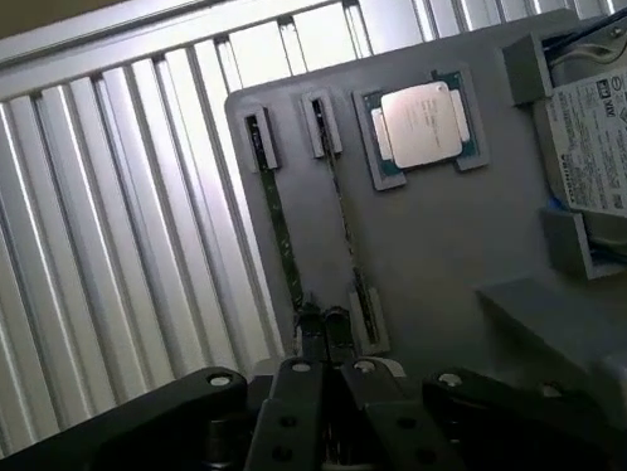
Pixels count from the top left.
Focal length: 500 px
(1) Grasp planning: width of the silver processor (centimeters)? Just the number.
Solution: 4.8
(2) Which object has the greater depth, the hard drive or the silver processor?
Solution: silver processor
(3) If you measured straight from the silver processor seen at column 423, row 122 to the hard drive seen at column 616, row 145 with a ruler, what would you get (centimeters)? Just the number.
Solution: 9.1
